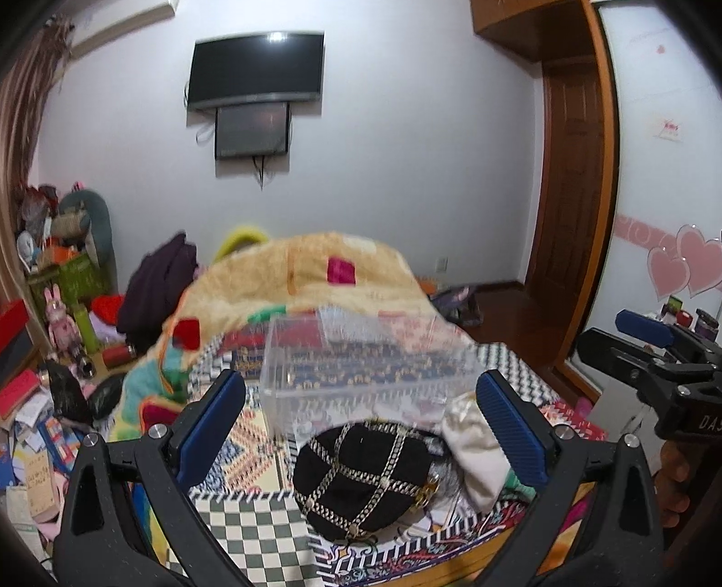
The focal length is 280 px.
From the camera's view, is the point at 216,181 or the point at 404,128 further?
the point at 404,128

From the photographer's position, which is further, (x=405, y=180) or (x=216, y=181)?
(x=405, y=180)

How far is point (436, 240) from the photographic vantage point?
1832 mm

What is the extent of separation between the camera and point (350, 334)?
1.553ft

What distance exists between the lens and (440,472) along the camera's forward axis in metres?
0.214

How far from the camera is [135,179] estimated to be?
3.660 ft

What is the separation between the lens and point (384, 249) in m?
0.953

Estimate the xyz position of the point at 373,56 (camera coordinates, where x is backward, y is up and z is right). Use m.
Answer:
(-1.208, 1.388, 0.075)

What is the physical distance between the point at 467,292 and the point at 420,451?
1.450m

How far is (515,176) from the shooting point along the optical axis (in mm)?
1789

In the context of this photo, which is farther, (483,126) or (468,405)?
(483,126)

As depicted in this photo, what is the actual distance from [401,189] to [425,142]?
1.139 feet

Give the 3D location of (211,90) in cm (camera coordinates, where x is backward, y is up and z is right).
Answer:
(-100.9, 104.9, -77.4)

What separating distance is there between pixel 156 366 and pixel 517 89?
8.571ft

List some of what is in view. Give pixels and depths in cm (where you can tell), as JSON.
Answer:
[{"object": "clear plastic box", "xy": [365, 368]}, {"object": "yellow quilt", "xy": [297, 276], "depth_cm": 76.6}, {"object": "door", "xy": [570, 194], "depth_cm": 151.0}, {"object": "white drawstring bag", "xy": [474, 450], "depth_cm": 21.0}]

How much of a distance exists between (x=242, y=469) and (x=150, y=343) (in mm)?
675

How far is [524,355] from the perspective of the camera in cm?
137.2

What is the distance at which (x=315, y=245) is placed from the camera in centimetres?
83.5
